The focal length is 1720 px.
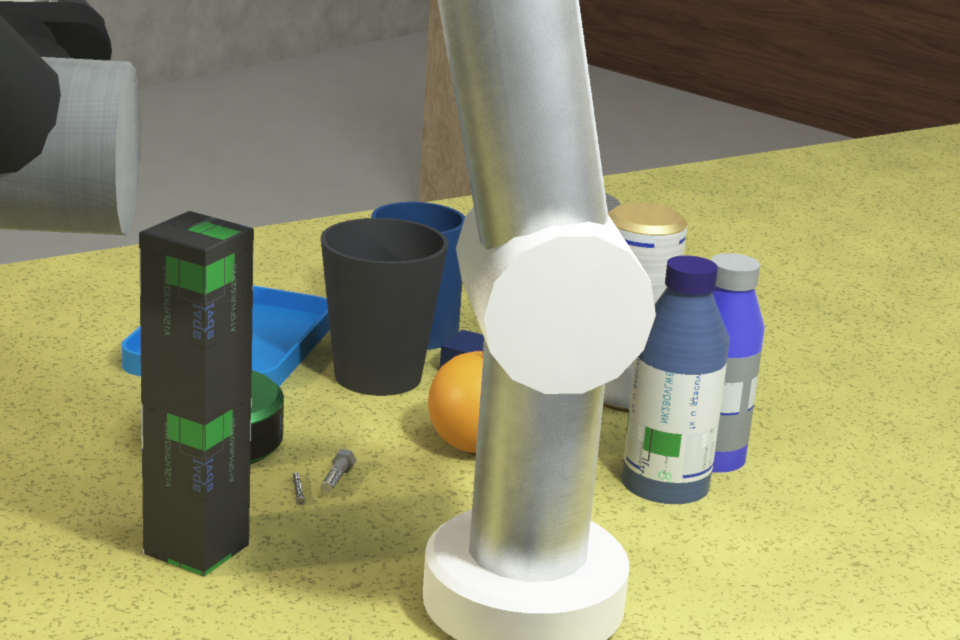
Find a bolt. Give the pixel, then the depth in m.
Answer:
(338, 469), 1.038 m

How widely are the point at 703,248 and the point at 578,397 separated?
634 millimetres

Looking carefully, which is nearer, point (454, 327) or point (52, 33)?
point (52, 33)

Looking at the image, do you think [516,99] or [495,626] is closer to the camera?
[516,99]

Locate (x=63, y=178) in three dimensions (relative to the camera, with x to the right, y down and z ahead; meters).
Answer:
(-0.195, -0.066, 0.805)

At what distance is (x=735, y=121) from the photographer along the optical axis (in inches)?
166.15

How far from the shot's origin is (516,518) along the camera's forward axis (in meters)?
0.87

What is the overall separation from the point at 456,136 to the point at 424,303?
2.14 m

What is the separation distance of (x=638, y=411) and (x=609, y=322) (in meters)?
0.23

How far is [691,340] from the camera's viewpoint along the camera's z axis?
39.57 inches

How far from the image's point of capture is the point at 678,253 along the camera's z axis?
1119mm

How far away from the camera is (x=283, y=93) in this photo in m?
4.18

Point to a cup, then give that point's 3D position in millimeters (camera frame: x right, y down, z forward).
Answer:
(381, 301), at (-64, -12, 1119)

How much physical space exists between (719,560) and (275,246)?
548mm

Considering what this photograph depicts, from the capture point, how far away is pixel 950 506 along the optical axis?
1066 mm

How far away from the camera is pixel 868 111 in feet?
13.48

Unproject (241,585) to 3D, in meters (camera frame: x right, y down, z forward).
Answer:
(-0.129, 0.144, 0.930)

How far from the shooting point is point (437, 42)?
3.25 metres

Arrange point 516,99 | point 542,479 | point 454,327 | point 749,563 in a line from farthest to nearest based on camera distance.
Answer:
point 454,327 > point 749,563 > point 542,479 > point 516,99
